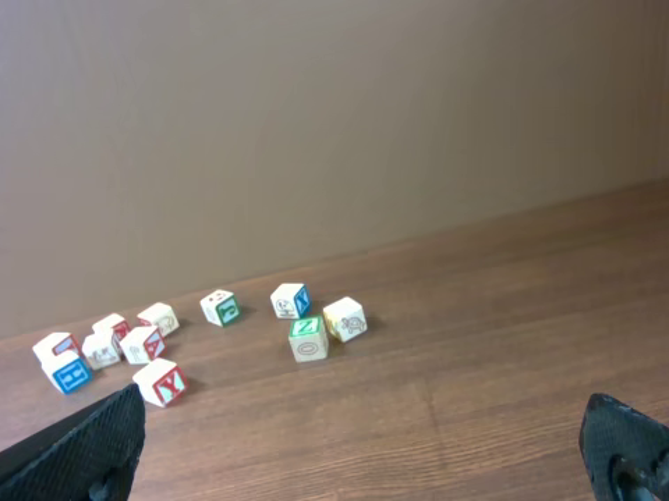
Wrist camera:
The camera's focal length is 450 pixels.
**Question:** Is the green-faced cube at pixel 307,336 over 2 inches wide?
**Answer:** Nope

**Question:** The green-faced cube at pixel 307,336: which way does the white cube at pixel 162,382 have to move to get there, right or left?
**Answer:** right

